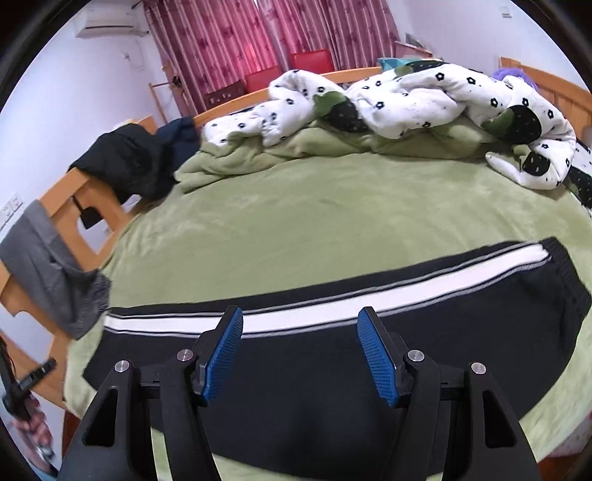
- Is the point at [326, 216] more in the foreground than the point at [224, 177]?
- yes
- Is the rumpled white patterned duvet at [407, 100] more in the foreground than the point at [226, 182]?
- yes
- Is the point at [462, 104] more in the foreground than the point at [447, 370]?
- no
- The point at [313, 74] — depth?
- 0.577 m
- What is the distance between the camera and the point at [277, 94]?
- 0.612 m
